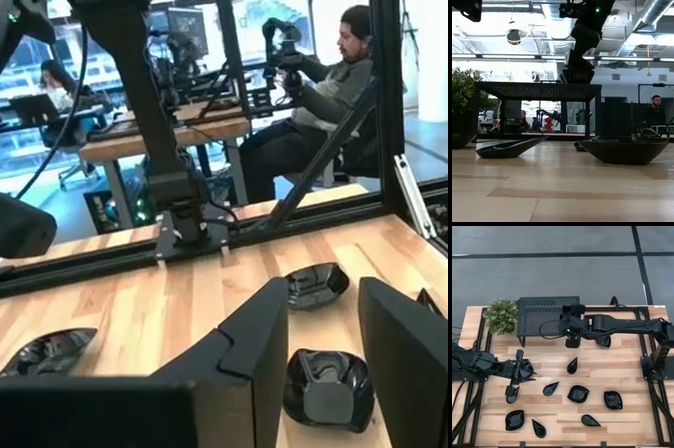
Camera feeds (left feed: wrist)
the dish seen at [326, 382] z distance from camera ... 14 in
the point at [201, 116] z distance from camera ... 87 in
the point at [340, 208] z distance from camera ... 28 in
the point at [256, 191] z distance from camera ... 89 in
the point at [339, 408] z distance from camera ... 13 in
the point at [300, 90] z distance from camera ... 81 in
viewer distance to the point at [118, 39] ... 20 in
